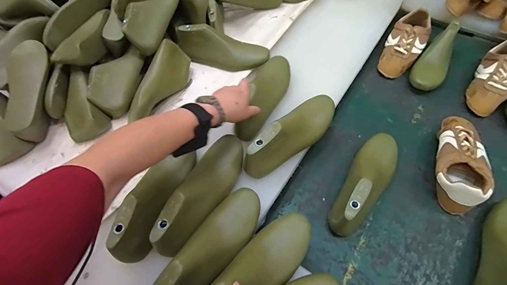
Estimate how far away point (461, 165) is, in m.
0.50
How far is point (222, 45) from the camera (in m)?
0.63
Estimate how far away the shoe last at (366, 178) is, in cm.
50.7
